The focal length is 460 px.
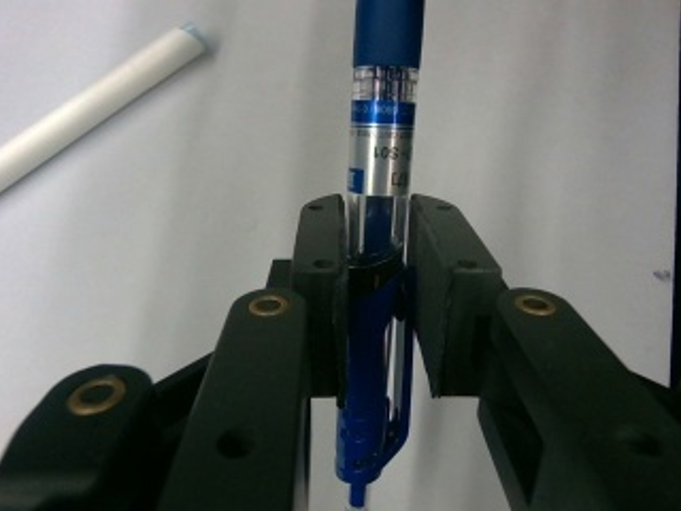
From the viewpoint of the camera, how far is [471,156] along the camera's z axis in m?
0.164

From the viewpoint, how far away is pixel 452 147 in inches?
6.53

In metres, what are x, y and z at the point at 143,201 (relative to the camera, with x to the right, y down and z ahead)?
(-0.074, -0.020, 0.174)

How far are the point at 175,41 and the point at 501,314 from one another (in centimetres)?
16.2

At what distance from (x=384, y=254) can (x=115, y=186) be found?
12.6 cm

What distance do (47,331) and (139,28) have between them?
4.97 inches

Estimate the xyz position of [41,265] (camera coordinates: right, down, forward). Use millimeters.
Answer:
(-111, 4, 172)

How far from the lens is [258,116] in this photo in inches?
6.95

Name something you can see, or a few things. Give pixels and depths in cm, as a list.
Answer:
- white cap [43,137]: 17.3 cm

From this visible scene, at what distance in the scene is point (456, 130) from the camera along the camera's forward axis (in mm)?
167

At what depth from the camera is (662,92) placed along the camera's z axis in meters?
0.163

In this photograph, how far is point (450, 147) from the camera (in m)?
0.166

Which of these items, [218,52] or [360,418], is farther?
[218,52]

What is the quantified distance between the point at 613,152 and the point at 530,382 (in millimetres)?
132

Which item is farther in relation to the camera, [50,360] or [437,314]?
[50,360]

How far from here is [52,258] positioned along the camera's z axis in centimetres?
17.2

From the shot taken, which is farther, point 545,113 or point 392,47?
point 545,113

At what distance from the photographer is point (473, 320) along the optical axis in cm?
7.9
